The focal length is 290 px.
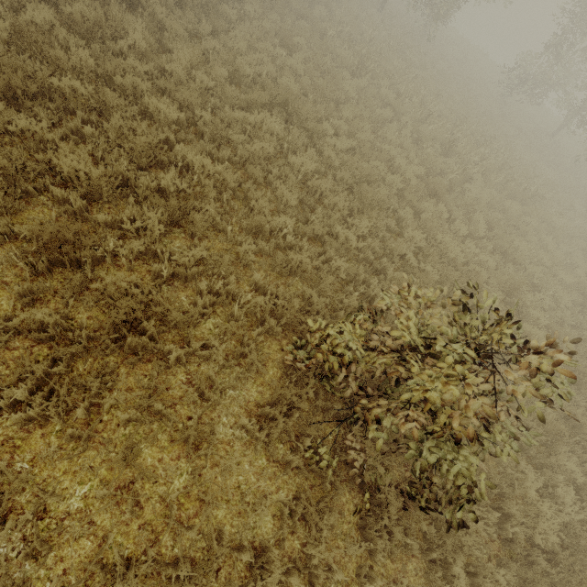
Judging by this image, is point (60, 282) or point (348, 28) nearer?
point (60, 282)

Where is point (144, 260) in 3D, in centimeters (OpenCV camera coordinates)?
(-231, -50, 455)

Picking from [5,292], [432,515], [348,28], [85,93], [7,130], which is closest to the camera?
[5,292]

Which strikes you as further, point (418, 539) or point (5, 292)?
point (418, 539)

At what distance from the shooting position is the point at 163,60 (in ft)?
22.6

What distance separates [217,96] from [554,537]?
1062cm

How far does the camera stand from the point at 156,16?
7773 mm

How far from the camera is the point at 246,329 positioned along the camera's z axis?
4633 mm

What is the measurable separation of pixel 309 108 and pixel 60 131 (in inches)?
230

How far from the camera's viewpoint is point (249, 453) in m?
3.77

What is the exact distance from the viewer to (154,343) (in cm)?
390

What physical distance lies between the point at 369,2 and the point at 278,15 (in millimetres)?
13717

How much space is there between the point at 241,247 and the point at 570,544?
7.30 metres

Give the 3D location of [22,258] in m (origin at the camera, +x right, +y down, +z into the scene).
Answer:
(-3.44, -0.45, 3.73)

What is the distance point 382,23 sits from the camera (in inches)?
687

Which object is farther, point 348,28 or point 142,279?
point 348,28

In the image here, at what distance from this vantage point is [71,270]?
4.05 m

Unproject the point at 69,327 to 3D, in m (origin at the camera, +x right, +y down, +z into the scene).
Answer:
(-2.72, 0.42, 3.57)

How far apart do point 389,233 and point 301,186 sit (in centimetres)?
256

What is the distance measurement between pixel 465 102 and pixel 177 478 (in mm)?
21407

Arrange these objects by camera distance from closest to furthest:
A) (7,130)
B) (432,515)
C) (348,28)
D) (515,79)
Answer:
(432,515) < (7,130) < (348,28) < (515,79)

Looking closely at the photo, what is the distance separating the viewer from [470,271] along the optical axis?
7652 millimetres

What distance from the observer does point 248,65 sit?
26.4ft
